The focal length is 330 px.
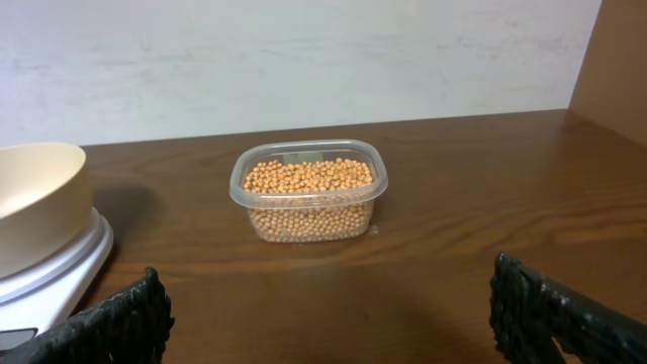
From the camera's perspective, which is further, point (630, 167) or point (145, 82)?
point (145, 82)

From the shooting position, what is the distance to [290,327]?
0.267m

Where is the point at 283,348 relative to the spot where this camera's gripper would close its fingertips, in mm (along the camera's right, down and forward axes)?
(-28, 95, 157)

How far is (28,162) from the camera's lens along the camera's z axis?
0.351 meters

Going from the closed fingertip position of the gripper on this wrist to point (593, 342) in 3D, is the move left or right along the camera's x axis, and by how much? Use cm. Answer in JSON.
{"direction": "right", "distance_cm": 4.9}

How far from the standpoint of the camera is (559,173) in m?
0.442

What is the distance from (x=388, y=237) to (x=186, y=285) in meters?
0.208

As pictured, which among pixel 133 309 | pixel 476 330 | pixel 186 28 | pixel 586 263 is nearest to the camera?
pixel 133 309

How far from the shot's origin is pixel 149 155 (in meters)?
0.550

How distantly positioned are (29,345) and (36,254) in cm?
28.1

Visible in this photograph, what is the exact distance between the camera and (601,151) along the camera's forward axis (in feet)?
1.603

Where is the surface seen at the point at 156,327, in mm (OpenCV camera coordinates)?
(-47, 42, 94)

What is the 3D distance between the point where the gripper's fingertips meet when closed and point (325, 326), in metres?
0.191

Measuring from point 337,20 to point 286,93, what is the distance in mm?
145

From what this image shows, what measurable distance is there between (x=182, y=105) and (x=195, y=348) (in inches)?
17.16

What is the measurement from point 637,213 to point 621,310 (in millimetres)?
165

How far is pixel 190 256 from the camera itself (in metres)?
0.341

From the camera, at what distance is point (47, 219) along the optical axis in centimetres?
26.9

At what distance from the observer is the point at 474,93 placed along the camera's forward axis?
60.7 cm

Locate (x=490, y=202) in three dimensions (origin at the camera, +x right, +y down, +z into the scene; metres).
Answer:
(0.206, 0.027, 0.395)

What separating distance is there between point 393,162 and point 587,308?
0.436 m

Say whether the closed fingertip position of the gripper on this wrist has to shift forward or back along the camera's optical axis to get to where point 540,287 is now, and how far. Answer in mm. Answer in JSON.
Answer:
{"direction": "back", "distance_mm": 22}

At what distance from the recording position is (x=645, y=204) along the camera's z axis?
37.7 cm

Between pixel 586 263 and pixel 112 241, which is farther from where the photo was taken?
pixel 112 241

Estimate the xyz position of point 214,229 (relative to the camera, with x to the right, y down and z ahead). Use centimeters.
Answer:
(-12.2, 5.6, 37.8)

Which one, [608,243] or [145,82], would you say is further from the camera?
[145,82]

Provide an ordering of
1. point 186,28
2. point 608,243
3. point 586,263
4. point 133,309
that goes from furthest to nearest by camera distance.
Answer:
point 186,28
point 608,243
point 586,263
point 133,309
